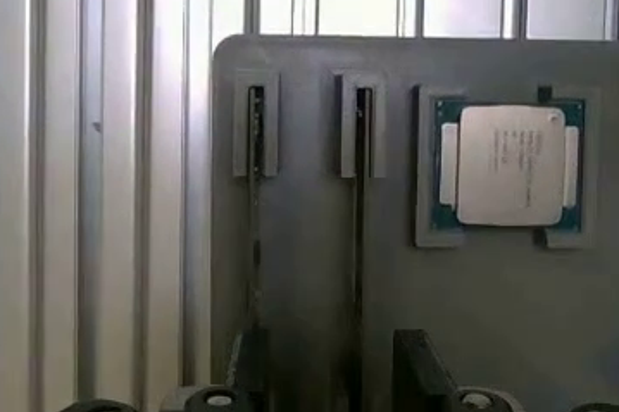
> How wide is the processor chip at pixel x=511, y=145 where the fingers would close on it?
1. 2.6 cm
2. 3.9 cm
2
